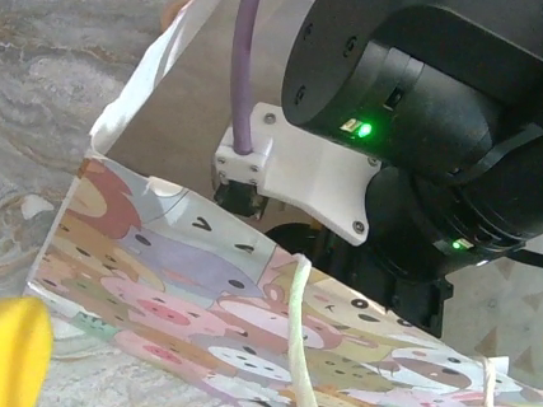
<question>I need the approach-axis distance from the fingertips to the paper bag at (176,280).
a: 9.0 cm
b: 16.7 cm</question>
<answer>a: 9.0 cm</answer>
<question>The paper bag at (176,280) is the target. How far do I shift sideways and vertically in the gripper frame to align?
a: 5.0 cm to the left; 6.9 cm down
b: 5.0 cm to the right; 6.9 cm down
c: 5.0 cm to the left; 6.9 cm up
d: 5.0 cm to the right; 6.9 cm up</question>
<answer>a: 5.0 cm to the left; 6.9 cm down</answer>
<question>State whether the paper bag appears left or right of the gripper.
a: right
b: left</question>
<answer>b: left</answer>
